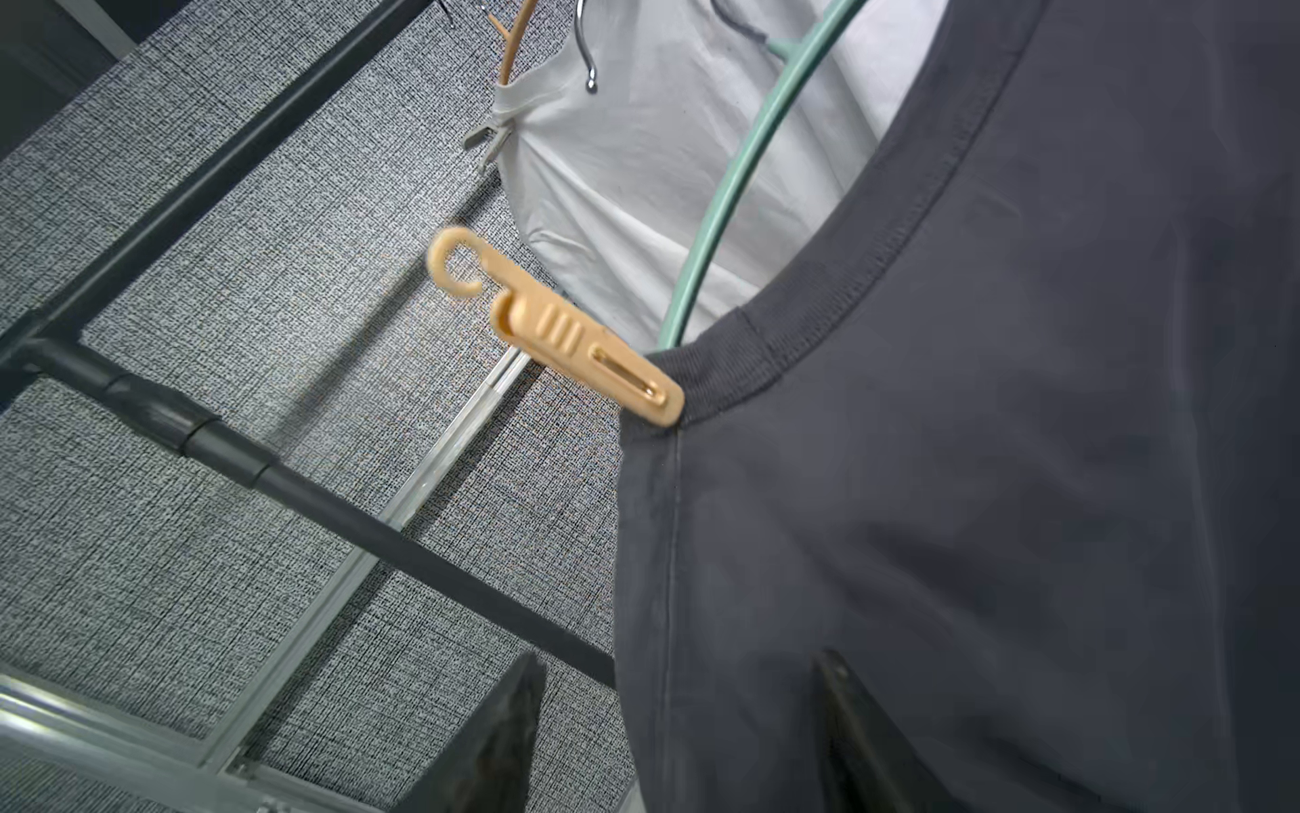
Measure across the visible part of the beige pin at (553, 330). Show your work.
Physical size ≈ 1.3 cm
Edge pixels: (533, 359), (573, 304)
Size in pixels = √((573 - 533)² + (359 - 304)²) = 68 px
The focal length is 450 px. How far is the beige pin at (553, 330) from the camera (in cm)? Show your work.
Depth = focal length · physical size / size in pixels = 450 · 1.3 / 68 = 8.6 cm
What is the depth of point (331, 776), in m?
0.55
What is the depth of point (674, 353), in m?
0.12
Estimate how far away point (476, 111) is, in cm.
60.0
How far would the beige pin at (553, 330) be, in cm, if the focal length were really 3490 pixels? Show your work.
Depth = focal length · physical size / size in pixels = 3490 · 1.3 / 68 = 66.7 cm
